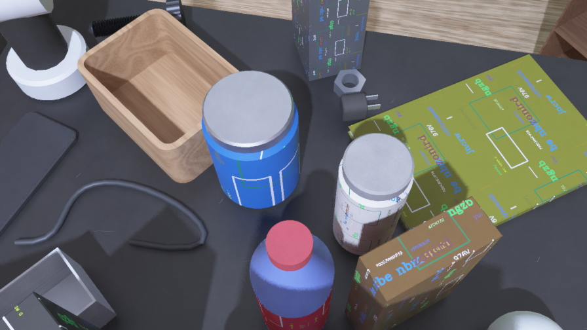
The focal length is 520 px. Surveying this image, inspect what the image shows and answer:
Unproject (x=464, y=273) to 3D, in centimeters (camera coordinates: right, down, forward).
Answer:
(13.8, 8.7, 42.1)

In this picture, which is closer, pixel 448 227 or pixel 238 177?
pixel 448 227

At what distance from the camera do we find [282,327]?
417mm

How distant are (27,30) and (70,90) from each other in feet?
0.288

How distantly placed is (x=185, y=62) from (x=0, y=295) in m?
0.322

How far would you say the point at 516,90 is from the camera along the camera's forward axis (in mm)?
594

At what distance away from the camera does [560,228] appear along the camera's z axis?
1.730 ft

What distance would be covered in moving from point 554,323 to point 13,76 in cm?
60.4

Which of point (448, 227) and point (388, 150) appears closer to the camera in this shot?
point (448, 227)

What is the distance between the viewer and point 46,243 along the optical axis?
534mm

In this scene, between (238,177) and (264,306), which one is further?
(238,177)

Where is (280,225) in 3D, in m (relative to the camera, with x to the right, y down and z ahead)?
(-0.009, 0.039, 0.336)

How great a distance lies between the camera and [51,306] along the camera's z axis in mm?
310

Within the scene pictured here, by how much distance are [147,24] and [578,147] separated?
0.490 m

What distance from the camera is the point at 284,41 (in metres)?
0.653

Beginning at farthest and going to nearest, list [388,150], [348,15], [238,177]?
[348,15], [238,177], [388,150]

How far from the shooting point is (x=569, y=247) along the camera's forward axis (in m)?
0.518

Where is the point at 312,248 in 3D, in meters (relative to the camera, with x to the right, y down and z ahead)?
(0.012, 0.052, 0.328)

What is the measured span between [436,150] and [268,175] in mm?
194

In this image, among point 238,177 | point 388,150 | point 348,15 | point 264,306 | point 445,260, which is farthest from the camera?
point 348,15

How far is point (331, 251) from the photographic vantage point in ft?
1.714

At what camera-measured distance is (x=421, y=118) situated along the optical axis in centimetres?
57.9

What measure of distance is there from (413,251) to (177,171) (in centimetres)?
27.9
